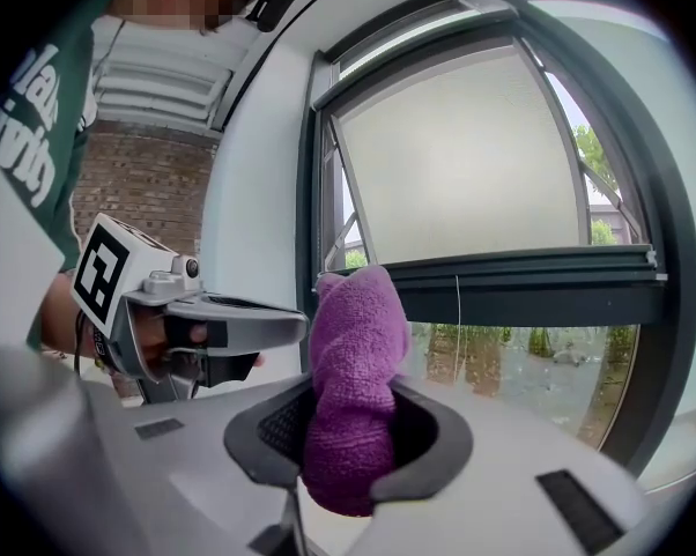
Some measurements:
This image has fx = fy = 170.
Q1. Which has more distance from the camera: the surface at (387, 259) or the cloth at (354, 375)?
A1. Looks like the surface at (387, 259).

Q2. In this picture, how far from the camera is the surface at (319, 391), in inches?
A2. 2.7 inches, roughly.

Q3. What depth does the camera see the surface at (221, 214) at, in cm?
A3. The surface at (221, 214) sits about 39.1 centimetres away.

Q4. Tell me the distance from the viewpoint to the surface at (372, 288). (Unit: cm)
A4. Estimated at 9.5 centimetres.

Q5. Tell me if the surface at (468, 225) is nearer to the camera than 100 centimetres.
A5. Yes.

